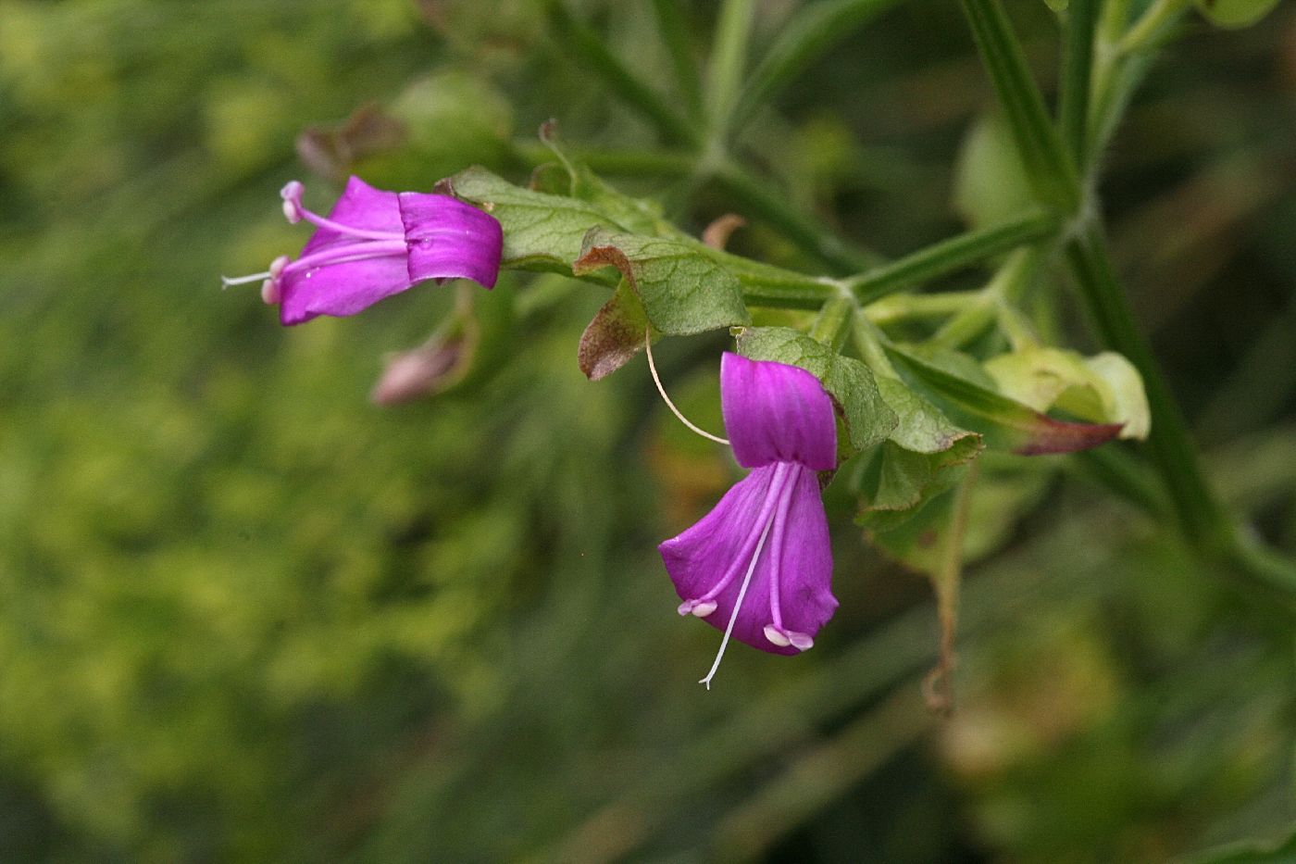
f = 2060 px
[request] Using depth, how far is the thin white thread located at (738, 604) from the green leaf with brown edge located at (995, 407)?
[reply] 2.9 cm
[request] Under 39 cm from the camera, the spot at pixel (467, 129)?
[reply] yes
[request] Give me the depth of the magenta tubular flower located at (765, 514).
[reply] 14.3 cm
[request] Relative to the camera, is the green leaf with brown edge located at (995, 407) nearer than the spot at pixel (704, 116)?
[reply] yes
